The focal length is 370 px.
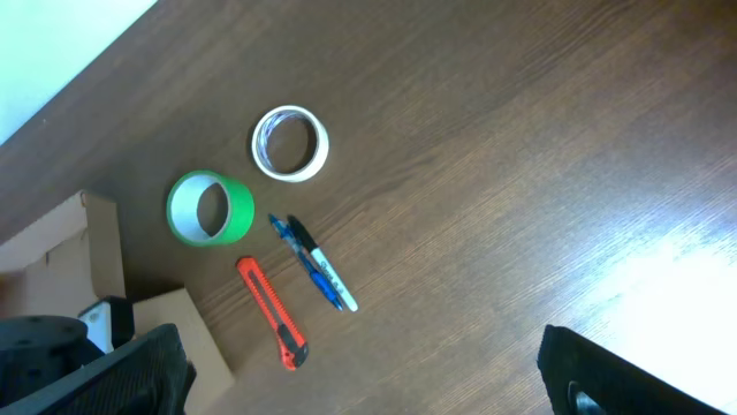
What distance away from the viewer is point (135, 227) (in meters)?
0.51

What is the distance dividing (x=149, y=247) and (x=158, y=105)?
0.646 ft

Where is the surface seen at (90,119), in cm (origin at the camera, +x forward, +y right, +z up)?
(53.8, -40.0, 12.7)

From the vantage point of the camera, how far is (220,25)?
1.671ft

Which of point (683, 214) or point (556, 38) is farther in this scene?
point (556, 38)

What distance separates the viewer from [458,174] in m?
0.44

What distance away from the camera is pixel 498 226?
42.5 centimetres

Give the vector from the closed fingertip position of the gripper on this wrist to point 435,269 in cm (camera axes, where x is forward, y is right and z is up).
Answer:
(34.0, 8.2, -3.8)

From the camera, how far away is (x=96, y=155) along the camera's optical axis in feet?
1.75

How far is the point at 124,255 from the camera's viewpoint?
1.678 feet

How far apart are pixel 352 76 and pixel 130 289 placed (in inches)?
16.26

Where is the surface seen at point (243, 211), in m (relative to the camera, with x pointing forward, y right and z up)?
(0.458, -0.149, -0.006)

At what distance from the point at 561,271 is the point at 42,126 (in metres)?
0.74

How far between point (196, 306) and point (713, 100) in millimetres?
646

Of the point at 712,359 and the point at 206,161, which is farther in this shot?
the point at 206,161

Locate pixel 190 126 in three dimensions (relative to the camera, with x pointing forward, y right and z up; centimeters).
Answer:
(50.7, -23.8, 10.9)

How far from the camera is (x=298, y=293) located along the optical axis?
0.46m

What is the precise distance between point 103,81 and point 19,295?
0.33 metres

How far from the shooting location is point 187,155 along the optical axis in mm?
504

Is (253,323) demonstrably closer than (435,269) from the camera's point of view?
No

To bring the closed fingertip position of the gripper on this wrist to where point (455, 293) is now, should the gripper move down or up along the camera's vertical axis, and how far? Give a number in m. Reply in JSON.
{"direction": "down", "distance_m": 0.065}

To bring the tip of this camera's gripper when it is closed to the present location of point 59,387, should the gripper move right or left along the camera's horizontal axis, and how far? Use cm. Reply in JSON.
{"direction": "left", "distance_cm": 5.1}

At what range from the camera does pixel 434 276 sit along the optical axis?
0.43 m

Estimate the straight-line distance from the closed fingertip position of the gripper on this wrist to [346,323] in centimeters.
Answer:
37.0

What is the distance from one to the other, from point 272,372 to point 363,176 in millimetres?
267
